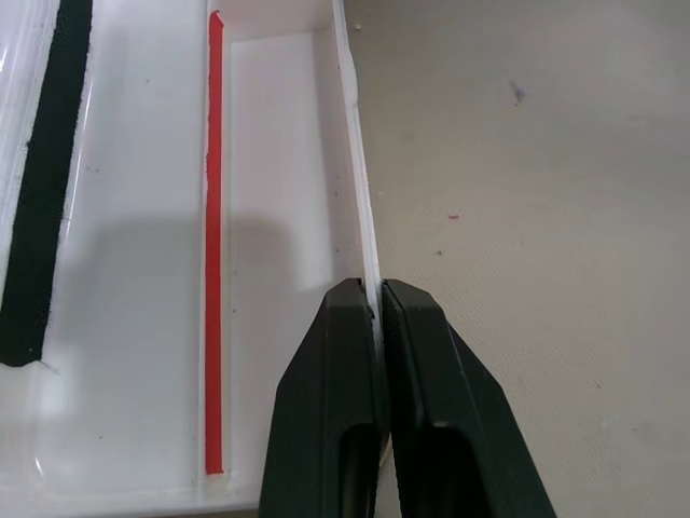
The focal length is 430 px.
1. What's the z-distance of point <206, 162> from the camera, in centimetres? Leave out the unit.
13
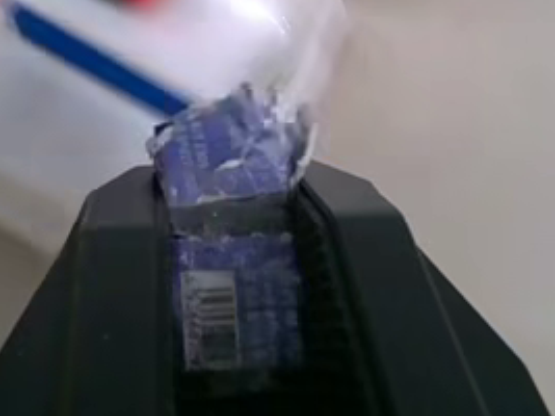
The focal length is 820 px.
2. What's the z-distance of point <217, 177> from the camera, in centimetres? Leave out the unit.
9
